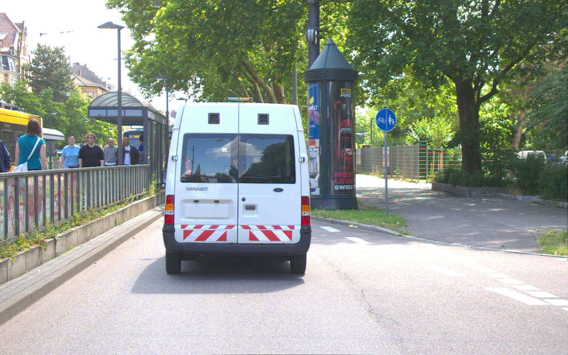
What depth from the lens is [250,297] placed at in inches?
467

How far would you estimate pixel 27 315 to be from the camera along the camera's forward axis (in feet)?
33.2

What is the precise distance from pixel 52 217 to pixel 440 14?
2441 centimetres

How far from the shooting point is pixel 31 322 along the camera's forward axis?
9825 millimetres

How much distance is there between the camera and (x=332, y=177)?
102ft

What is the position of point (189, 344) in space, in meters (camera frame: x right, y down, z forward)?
(-0.79, 1.44, 8.63)

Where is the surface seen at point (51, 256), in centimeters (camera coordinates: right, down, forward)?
(-310, 110, 1366)

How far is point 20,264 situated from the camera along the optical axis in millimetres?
11671

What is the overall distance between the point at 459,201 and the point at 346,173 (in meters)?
5.68

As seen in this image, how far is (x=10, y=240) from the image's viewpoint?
1184 cm

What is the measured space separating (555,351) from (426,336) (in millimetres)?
1200

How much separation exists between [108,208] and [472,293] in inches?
380

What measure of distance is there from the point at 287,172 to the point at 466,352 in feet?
23.4

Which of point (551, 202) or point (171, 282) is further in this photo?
point (551, 202)

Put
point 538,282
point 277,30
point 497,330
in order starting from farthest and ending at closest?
point 277,30 → point 538,282 → point 497,330

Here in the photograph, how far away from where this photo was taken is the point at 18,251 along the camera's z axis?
12010mm

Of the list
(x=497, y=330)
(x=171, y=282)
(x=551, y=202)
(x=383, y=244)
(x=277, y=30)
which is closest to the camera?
(x=497, y=330)

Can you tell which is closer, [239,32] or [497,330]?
[497,330]

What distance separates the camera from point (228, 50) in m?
43.4

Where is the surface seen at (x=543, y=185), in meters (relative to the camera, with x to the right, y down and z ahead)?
(8.59, 0.37, 33.40)

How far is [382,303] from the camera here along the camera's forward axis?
11424 millimetres

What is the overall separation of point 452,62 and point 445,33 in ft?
4.83

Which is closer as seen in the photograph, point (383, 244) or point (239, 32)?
point (383, 244)
